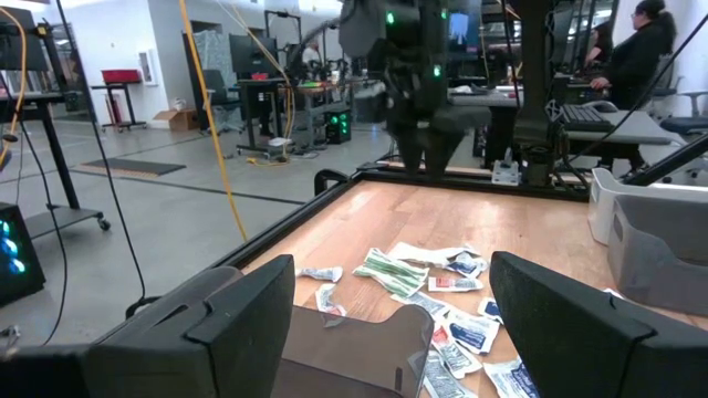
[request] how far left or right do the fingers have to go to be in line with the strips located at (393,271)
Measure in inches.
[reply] Approximately 1.3in to the right.
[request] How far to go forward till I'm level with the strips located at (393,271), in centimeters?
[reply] 29.1cm along the approach axis.
